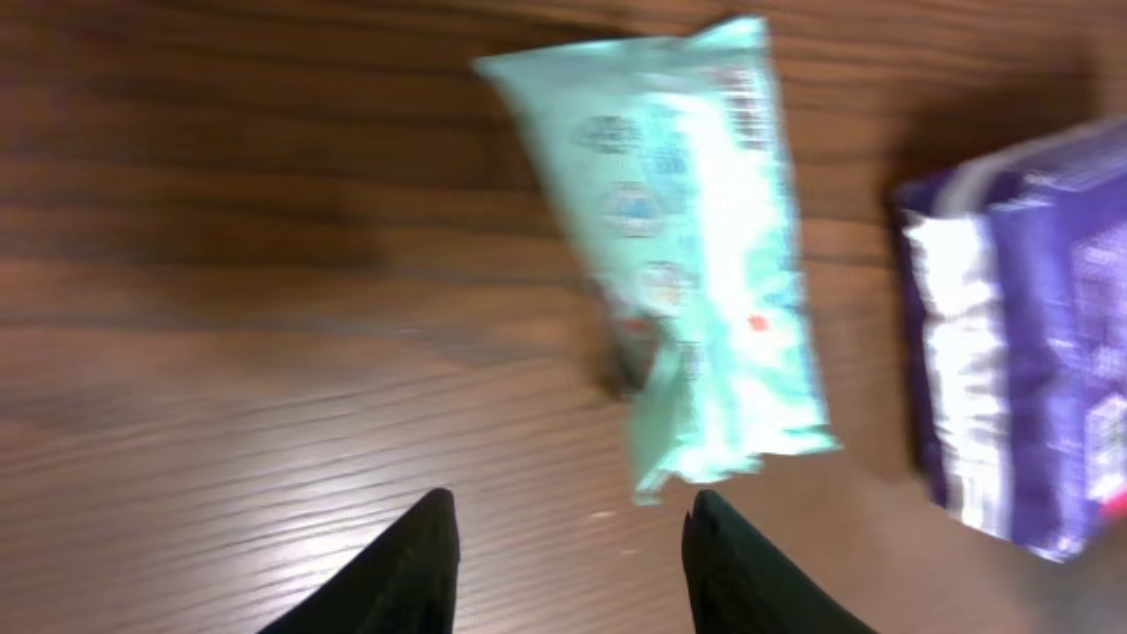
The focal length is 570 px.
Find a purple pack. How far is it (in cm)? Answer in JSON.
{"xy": [1015, 219], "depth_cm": 16.4}
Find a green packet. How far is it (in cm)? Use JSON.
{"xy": [652, 125], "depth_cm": 13.0}
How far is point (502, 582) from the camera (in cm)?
16.7
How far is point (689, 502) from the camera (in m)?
0.191
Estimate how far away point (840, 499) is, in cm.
22.2
